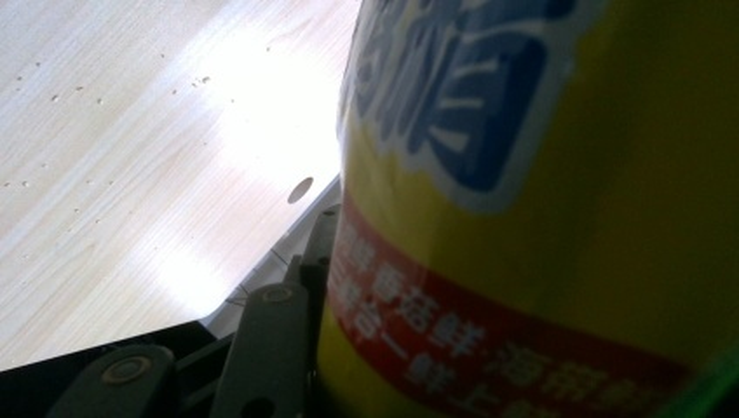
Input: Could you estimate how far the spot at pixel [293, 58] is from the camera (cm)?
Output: 32.8
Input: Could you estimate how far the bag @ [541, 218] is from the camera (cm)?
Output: 5.2
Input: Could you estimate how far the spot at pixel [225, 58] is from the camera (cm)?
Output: 26.6
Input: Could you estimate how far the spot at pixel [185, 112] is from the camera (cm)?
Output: 27.7
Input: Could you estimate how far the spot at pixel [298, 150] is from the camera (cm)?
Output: 48.6
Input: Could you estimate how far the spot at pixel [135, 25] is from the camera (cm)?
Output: 19.8
